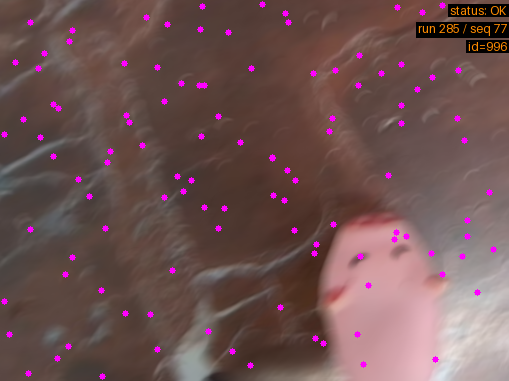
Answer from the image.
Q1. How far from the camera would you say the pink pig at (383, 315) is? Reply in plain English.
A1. It's roughly 122 mm from the lens.

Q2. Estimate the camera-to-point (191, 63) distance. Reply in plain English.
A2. Roughly 147 mm.

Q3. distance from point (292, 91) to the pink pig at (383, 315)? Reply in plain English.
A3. The distance is about 66 mm.

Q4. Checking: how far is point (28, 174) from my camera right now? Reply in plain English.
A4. 154 mm or so.

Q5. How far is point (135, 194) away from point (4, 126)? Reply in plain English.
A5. ~38 mm

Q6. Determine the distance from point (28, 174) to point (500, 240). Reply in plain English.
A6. roughly 141 mm

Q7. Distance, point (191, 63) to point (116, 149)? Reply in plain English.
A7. It comes to 31 mm.

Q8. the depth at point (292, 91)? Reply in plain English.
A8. 145 mm from the camera.

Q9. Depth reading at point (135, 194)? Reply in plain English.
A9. Looks like 152 mm.

